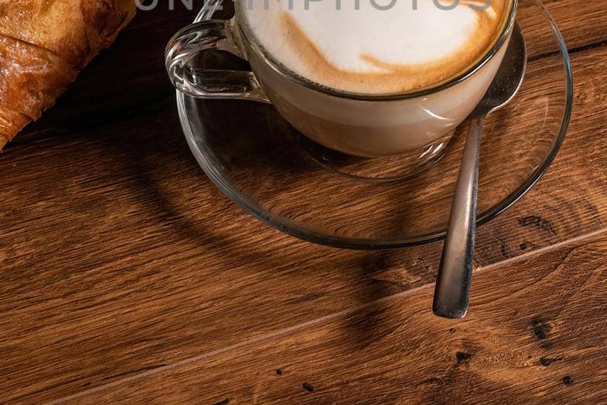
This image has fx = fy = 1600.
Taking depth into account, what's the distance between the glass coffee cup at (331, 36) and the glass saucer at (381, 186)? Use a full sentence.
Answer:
As the crow flies, the glass coffee cup at (331, 36) to the glass saucer at (381, 186) is 7.6 cm.
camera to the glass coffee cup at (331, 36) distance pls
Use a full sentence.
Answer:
In camera coordinates, the glass coffee cup at (331, 36) has a depth of 51.5 cm.
